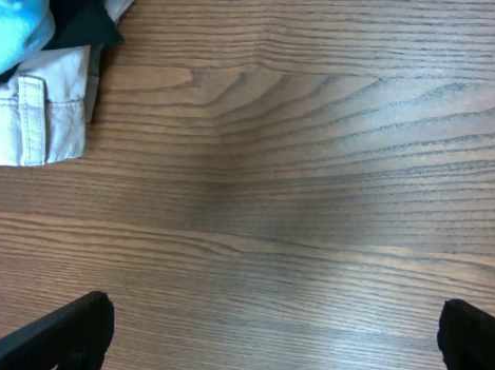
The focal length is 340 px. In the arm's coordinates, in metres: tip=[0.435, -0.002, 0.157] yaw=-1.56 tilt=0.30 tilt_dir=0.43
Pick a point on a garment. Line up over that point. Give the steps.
Garment: at (14, 22)
Where the gripper would land: (305, 196)
Gap right in the image ≈ -0.128 m
Gap up in the image ≈ 0.096 m
Image right, in the arm's axes = (cos(yaw), sin(yaw)) = (cos(-1.56), sin(-1.56)) = (0.011, -1.000)
Image up, in the arm's axes = (-sin(yaw), cos(yaw)) = (1.000, 0.011)
Move = gap right * image right + gap up * image up = -0.128 * (0.011, -1.000) + 0.096 * (1.000, 0.011) = (0.095, 0.129) m
Target = tip + move = (0.435, -0.002) + (0.095, 0.129) = (0.530, 0.127) m
Length of the move = sqrt(0.095^2 + 0.129^2) = 0.160 m
Already lined up (within 0.02 m)? 0.160 >= 0.02, so no
